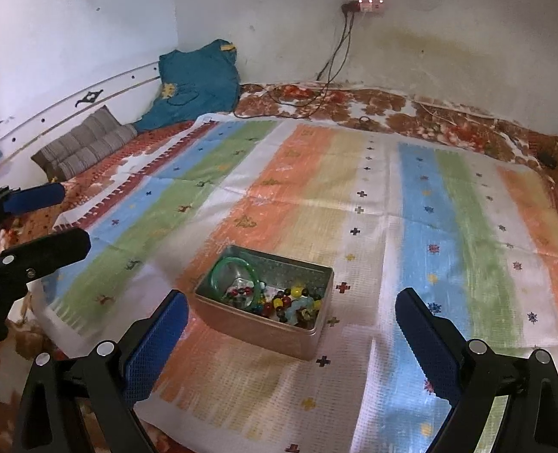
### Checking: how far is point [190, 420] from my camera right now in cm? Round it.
21 centimetres

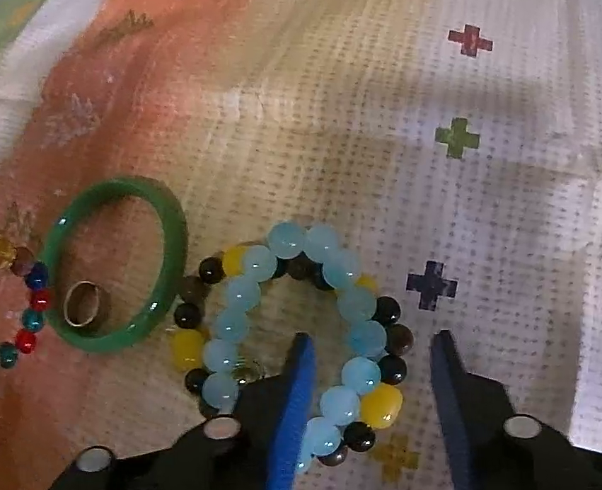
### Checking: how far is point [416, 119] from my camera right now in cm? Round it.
16 centimetres

